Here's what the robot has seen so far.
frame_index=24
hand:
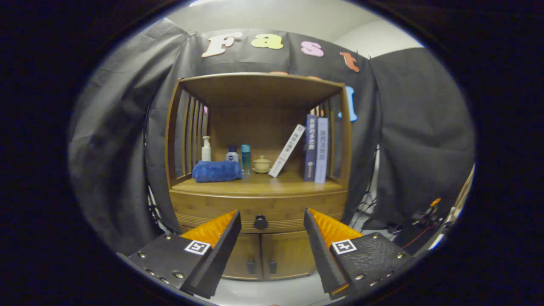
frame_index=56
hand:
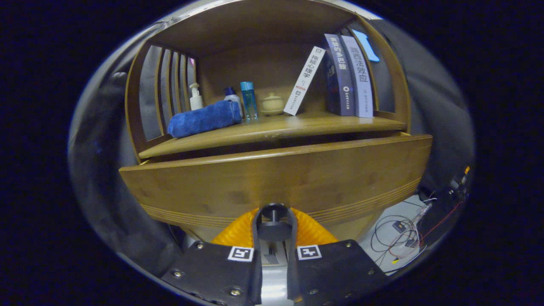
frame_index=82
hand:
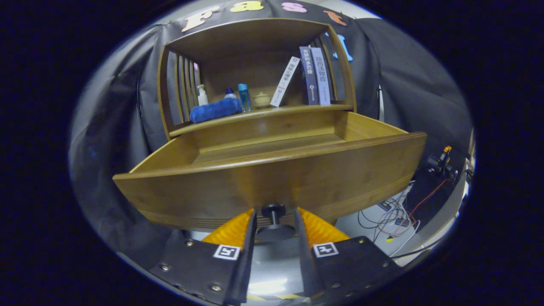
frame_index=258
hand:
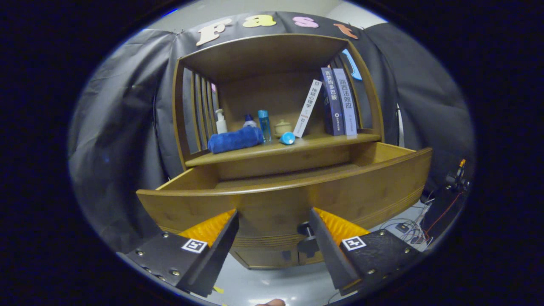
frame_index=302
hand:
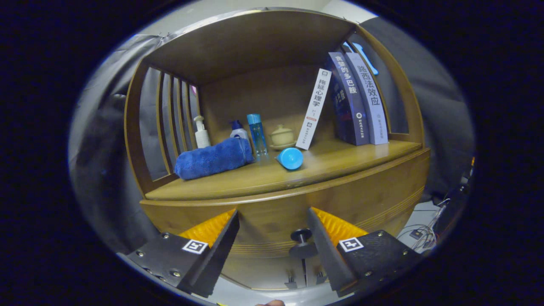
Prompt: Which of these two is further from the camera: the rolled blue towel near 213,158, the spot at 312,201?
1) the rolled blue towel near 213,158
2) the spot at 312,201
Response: 1

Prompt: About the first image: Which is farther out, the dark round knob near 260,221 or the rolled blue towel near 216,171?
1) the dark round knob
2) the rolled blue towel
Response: 2

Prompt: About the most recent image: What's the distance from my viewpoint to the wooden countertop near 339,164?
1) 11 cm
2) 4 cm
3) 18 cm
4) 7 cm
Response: 3

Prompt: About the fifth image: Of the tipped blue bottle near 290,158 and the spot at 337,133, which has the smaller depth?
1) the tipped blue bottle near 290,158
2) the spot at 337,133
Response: 1

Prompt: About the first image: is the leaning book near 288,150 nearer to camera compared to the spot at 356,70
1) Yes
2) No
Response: 1

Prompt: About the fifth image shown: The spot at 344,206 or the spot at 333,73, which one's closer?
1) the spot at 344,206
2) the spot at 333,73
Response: 1

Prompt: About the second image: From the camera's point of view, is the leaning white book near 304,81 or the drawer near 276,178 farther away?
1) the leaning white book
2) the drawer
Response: 1

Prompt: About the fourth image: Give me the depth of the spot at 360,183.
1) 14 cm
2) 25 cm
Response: 1

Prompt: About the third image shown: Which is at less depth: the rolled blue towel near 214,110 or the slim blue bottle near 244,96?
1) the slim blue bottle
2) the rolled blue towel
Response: 2

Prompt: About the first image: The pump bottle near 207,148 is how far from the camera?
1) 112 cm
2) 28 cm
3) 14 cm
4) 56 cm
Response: 4

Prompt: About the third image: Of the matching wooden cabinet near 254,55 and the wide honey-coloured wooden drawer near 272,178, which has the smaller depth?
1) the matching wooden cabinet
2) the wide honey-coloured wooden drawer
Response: 2

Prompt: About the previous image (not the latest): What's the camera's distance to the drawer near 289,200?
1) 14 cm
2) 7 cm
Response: 1

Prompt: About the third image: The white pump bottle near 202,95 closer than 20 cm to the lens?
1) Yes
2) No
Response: 2

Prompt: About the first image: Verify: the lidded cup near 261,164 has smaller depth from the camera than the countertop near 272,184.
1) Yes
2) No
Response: 2

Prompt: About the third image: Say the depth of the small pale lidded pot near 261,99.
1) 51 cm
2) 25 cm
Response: 1

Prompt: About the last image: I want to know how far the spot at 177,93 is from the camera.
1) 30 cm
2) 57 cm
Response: 1

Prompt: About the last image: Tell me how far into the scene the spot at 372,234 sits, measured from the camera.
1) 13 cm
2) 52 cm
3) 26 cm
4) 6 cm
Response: 4

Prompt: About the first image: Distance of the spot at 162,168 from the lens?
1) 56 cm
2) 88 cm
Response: 1

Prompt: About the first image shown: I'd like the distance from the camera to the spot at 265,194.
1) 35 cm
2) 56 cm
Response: 1

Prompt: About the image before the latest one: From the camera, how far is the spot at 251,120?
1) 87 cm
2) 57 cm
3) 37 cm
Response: 2

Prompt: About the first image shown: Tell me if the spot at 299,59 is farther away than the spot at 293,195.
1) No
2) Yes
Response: 2

